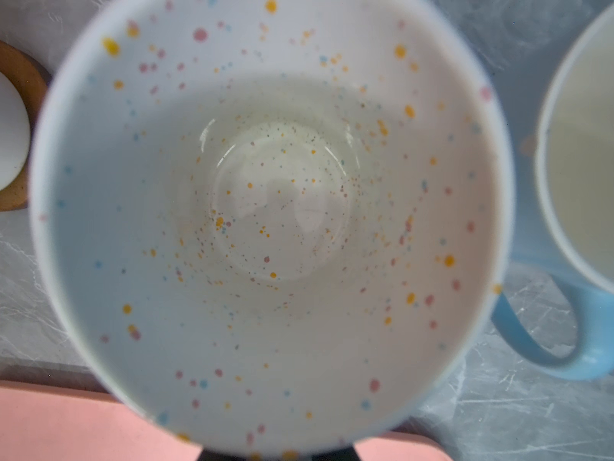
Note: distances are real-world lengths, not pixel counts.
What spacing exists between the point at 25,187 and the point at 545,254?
28.2 cm

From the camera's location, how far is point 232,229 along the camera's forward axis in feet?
0.440

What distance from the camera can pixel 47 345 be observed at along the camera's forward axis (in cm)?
18.7

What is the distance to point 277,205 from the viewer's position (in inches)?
5.31

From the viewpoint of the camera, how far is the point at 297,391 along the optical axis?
0.070m

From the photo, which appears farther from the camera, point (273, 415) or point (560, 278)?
point (560, 278)

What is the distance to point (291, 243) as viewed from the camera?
13.8 centimetres

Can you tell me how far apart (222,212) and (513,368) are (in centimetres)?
23.0

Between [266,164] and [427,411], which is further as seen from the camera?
[427,411]

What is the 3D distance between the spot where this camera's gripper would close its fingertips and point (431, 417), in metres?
0.170

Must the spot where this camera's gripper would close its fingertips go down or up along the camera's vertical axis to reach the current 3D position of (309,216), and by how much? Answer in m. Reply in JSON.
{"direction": "up", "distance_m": 0.055}

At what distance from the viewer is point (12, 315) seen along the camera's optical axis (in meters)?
0.183

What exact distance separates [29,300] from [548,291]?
0.383 metres

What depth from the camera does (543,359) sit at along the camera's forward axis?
0.360 feet

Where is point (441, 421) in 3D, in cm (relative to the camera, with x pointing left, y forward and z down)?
(-9.9, 20.6, 13.3)

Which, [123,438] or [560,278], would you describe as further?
[123,438]

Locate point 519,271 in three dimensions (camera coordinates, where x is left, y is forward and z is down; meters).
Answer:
(-0.147, 0.195, 0.026)

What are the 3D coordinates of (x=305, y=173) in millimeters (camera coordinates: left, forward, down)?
(2, 134, -28)

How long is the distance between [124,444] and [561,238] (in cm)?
28.9

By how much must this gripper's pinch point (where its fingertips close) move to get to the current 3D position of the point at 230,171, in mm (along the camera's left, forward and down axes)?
(31, 35, -77)

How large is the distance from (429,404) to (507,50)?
235 millimetres

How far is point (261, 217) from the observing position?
0.135 metres

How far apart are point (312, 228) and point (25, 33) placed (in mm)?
239

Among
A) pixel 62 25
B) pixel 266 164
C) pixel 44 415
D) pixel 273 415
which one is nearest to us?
pixel 273 415

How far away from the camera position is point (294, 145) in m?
0.131

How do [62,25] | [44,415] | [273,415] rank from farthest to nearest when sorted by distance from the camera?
[44,415], [62,25], [273,415]

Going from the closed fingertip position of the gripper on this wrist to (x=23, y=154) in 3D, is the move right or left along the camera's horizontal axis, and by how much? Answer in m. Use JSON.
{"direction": "left", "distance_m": 0.177}
